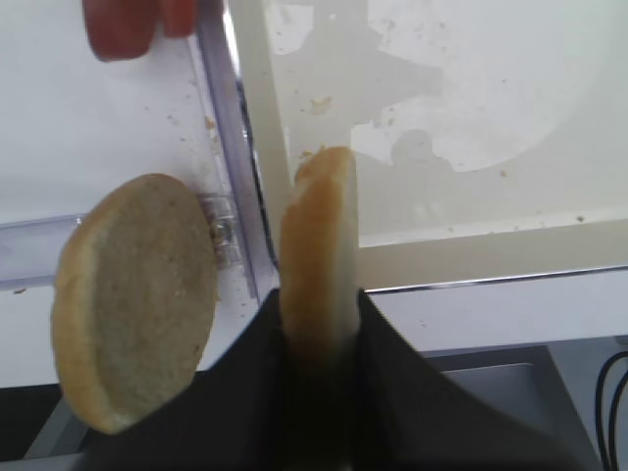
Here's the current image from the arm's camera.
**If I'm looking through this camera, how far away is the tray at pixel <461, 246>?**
223 mm

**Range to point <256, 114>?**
199 mm

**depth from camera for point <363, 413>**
81 mm

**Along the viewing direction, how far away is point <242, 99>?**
179 mm

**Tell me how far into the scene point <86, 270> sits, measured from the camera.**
144 mm

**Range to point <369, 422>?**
74 mm

